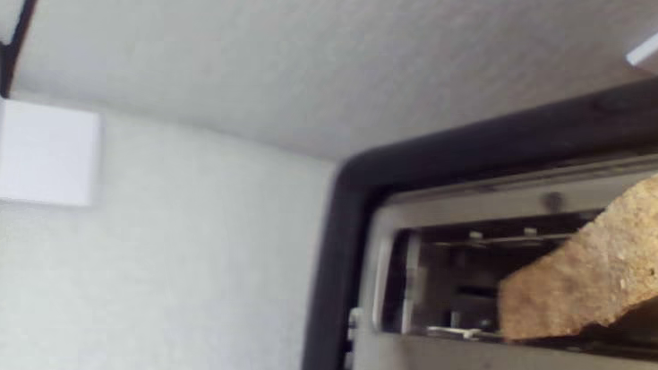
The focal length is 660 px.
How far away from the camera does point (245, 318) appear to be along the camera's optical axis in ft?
1.500

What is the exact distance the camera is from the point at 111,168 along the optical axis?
17.25 inches

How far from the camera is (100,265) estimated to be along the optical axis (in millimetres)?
415

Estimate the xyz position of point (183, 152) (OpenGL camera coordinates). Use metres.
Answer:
(-0.104, 0.023, -0.473)

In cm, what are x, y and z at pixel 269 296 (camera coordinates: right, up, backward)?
(-4.3, -8.0, -47.1)

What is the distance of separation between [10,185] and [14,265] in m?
0.048

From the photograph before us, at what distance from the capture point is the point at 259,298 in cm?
46.6

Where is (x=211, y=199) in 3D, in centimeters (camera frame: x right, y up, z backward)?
(-8.4, -1.0, -47.0)

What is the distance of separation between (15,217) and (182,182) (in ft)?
0.358

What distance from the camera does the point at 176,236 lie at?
44.6 cm

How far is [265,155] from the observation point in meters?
0.507

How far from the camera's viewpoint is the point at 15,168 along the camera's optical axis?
404mm

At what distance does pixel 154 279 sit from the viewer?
430 millimetres

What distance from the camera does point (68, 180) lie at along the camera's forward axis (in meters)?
0.417
